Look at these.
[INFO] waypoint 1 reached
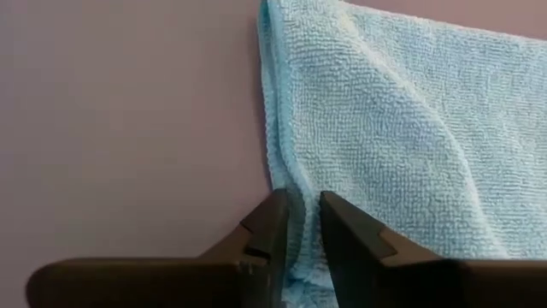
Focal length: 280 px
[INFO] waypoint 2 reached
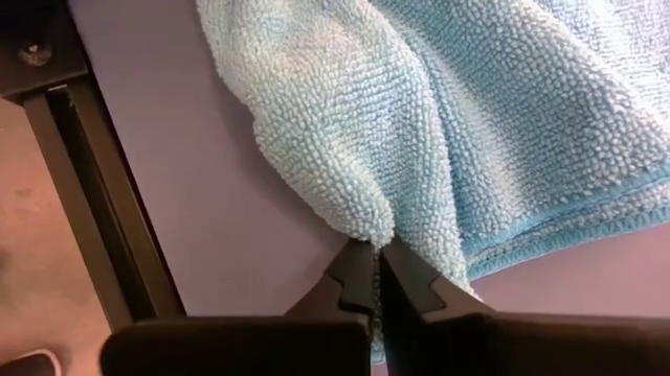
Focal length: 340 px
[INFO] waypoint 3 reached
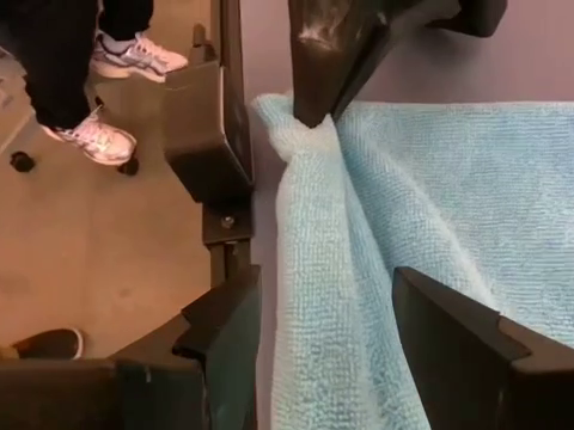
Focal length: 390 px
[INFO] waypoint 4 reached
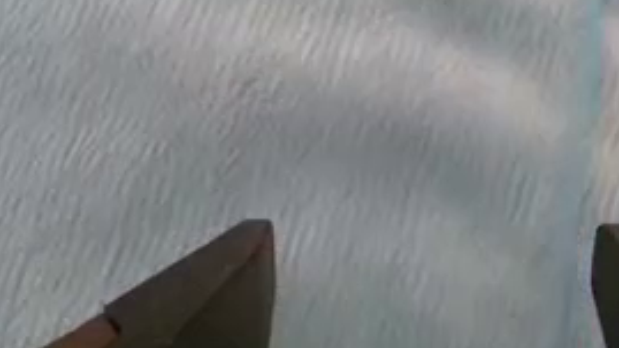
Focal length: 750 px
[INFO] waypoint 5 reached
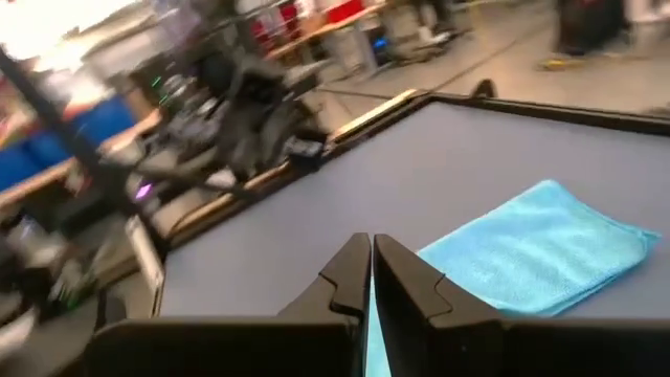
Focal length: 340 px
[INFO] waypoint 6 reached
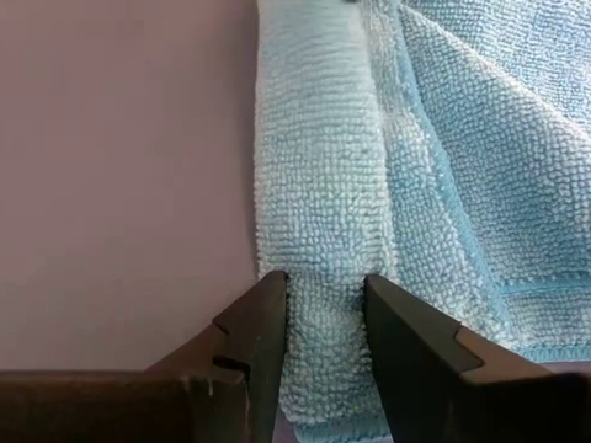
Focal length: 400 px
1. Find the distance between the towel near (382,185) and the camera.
0.112 meters.
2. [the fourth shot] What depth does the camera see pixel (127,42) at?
Pixel (127,42) sits about 0.148 meters away.
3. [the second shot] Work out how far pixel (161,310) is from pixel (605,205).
Looks like 0.143 meters.
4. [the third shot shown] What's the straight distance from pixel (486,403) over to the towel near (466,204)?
Roughly 0.135 meters.
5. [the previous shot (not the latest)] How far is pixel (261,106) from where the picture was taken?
Depth: 0.405 meters.
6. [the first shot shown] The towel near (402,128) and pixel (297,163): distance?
roughly 0.048 meters
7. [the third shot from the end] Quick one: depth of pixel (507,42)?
The depth is 0.149 meters.
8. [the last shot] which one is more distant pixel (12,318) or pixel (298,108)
Pixel (298,108).
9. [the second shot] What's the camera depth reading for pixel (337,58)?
Pixel (337,58) sits about 0.095 meters away.
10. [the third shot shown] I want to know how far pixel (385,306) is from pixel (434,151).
0.087 meters or so.
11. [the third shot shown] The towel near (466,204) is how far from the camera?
Maybe 0.182 meters.
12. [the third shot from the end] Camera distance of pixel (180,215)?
Pixel (180,215) sits about 0.143 meters away.
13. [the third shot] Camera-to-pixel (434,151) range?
It's about 0.198 meters away.
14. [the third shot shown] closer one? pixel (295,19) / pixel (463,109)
Pixel (295,19), I think.
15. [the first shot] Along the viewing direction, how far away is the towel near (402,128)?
0.117 meters from the camera.
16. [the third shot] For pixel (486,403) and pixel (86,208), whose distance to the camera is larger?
That's pixel (86,208).
